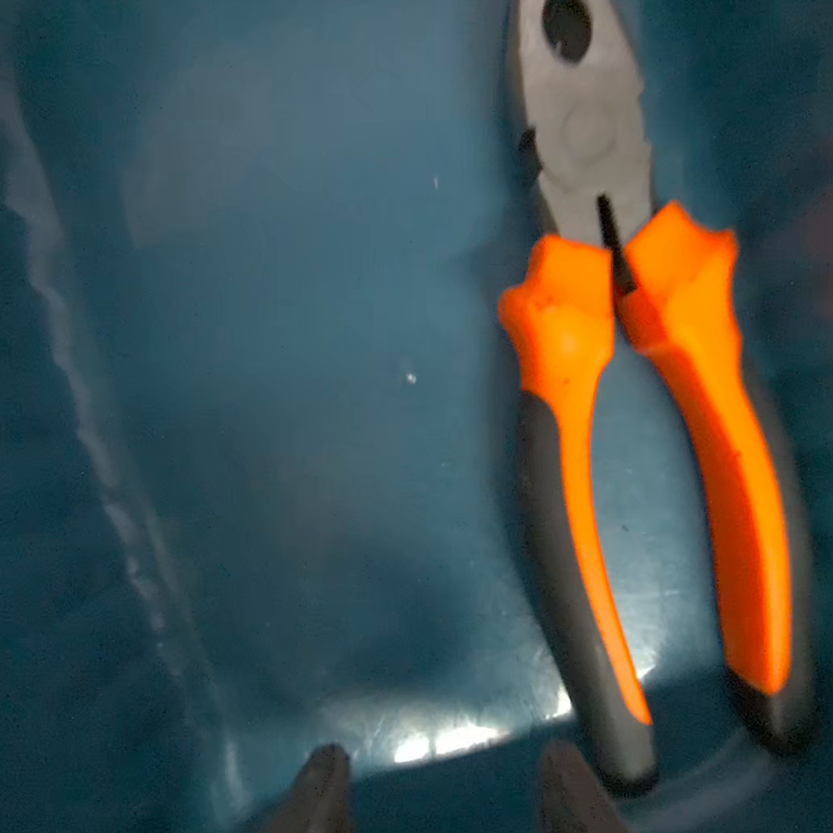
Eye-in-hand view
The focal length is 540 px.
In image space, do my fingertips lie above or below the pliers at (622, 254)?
below
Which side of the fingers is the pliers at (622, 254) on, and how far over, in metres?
0.036 metres right
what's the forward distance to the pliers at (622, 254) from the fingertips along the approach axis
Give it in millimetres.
around 48 millimetres
